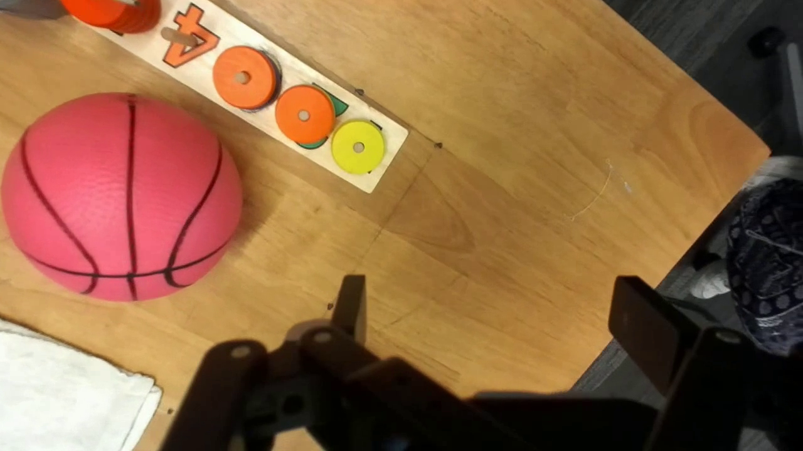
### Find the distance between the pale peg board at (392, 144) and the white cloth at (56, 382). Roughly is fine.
32 centimetres.

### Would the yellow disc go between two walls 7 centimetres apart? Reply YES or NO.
YES.

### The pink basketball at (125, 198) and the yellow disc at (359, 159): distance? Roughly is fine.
14 centimetres.

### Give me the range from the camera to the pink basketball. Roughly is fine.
22 centimetres.

